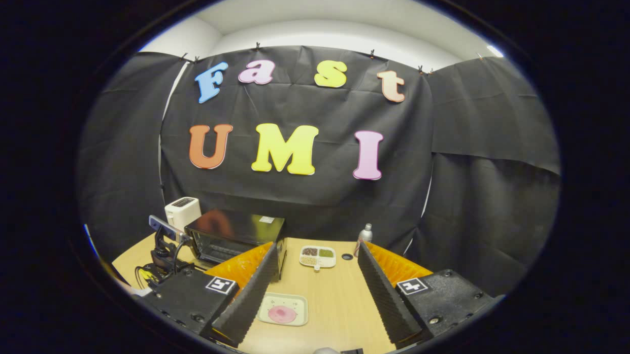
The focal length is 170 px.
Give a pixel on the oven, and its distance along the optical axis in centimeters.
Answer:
(235, 238), 42.3 centimeters

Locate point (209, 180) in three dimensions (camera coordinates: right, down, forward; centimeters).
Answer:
(-58.7, 1.8, 76.7)

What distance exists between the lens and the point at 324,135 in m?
0.838

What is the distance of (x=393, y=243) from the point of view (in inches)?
33.78

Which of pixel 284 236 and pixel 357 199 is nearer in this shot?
pixel 284 236

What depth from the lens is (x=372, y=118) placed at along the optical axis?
33.20 inches

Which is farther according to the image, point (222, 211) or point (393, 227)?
point (393, 227)

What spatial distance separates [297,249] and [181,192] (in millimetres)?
790

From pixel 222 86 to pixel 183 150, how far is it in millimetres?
504

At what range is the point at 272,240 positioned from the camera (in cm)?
44.6

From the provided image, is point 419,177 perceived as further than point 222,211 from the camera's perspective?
Yes

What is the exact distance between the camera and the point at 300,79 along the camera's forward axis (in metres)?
0.831

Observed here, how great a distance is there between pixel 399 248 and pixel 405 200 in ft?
1.249

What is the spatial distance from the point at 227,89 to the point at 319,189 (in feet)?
2.929

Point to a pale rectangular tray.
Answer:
(284, 308)

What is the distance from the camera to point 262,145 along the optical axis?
82.7cm

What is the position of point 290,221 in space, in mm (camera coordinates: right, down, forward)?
(-135, 271, 843)

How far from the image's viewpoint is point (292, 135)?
32.74 inches

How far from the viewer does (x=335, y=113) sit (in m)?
0.844
